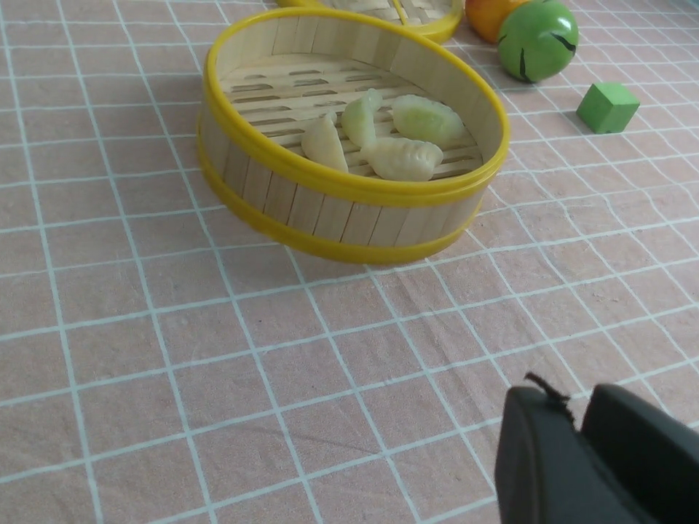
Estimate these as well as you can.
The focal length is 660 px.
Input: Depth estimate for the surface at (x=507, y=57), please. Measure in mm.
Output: 659 mm
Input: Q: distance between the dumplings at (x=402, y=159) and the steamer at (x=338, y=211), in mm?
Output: 72 mm
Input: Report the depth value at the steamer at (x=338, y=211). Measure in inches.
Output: 15.8 in
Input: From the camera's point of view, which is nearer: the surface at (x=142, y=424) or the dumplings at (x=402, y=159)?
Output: the surface at (x=142, y=424)
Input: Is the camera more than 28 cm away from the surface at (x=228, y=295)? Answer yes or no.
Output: yes
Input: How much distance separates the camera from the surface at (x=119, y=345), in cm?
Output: 35.0 cm
